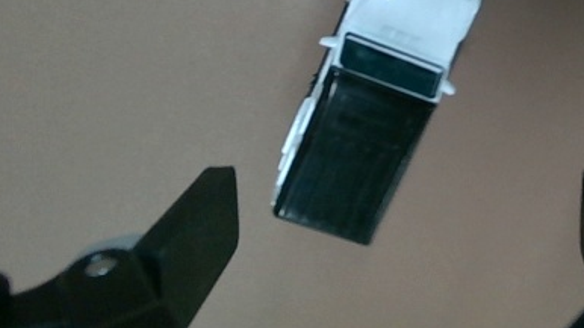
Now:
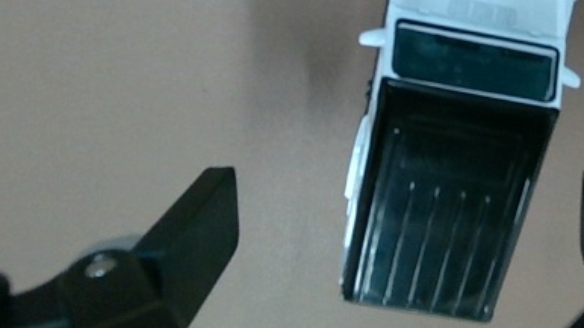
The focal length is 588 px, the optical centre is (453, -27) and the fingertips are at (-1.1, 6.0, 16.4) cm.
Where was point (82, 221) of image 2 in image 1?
[67, 148]
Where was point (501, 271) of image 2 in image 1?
[381, 208]
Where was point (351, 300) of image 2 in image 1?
[278, 216]
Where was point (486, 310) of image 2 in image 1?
[367, 236]
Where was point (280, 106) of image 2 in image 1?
[244, 82]
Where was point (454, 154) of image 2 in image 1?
[367, 122]
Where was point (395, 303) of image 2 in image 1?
[309, 222]
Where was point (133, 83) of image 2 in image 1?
[138, 49]
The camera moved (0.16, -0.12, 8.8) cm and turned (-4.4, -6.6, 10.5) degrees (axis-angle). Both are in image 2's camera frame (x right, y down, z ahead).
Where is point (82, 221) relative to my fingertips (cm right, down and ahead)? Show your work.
Match in image 1: (67, 148)
Lens distortion: small
Corrected for the turn = (67, 148) rotated by (4.4, 6.6, -10.5) degrees = (195, 147)
Disparity in x = 195 − 82 = 113 px
Pixels from centre = 195 − 453 = -258 px
Depth = (focal length × move right − pixels from centre × move ahead) ÷ disparity = (588 × 0.16 − (-258) × 8.8) ÷ 113 = (94.08 − (-2270.4)) ÷ 113 = 2364.48 ÷ 113 = 20.9 cm
Right of the camera ≈ -13.4 cm
Down from the camera ≈ 8.9 cm
Offset = (right, down, depth) − fingertips = (-13.4, 8.9, 20.9) − (-1.1, 6.0, 16.4) = (-12.3, 2.9, 4.5) cm
Would closing now pinch that exact spot? no
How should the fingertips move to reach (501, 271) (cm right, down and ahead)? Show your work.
Match in image 1: (381, 208)
Lens distortion: small
Corrected for the turn = (381, 208) rotated by (4.4, 6.6, -10.5) degrees = (488, 159)
Disparity in y = 159 − 271 = -112 px
Pixels from centre = 159 − (-27) = 186 px
Depth = (focal length × move down − pixels from centre × move ahead) ÷ disparity = (588 × (-0.12) − 186 × 8.8) ÷ (-112) = (-70.56 − 1636.8) ÷ (-112) = -1707.36 ÷ (-112) = 15.2 cm
Right of the camera = (x − centre x) × depth ÷ focal length = (501 − 453) × 15.2 ÷ 588 = 1.2 cm
Down from the camera = (y − centre y) × depth ÷ focal length = (271 − (-27)) × 15.2 ÷ 588 = 7.7 cm
Offset = (right, down, depth) − fingertips = (1.2, 7.7, 15.2) − (-1.1, 6.0, 16.4) = (2.3, 1.7, -1.2) cm
Would closing now pinch that exact spot? maybe
